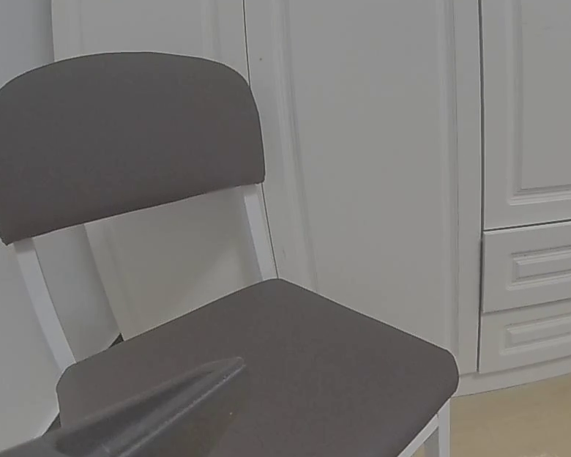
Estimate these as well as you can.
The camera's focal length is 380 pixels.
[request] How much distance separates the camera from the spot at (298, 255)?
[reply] 73.1 cm
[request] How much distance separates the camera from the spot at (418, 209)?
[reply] 65.7 cm
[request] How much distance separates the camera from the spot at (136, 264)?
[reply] 79.6 cm
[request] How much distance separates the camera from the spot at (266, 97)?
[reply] 63.3 cm
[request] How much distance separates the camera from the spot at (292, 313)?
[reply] 53.6 cm
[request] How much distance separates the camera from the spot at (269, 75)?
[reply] 61.8 cm
